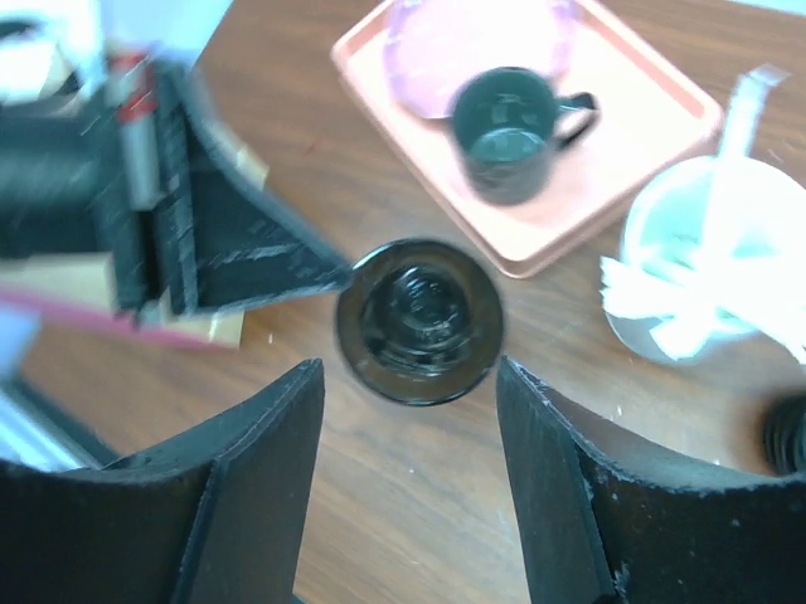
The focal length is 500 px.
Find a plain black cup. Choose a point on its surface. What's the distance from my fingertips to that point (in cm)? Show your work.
Where the fingertips would meet: at (408, 369), depth ≈ 14.9 cm
Plain black cup: at (508, 113), depth ≈ 44.5 cm
Ahead = object depth − fingertip depth = 44.5 − 14.9 = 29.6 cm
Right of the fingertips ≈ 8.7 cm
Down from the fingertips ≈ -19.5 cm
Straight-line distance = √(ahead² + right² + down²) = √(29.6² + 8.7² + (-19.5)²) = 36.5 cm
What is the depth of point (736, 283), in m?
0.285
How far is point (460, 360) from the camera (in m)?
0.259
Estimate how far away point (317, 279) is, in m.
0.238
